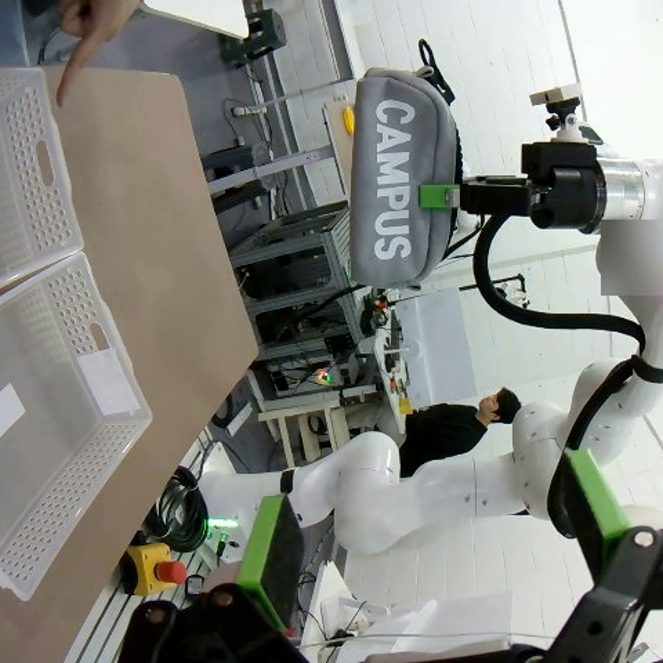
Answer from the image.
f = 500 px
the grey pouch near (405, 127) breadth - 10.4cm
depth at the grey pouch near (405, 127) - 46.3cm
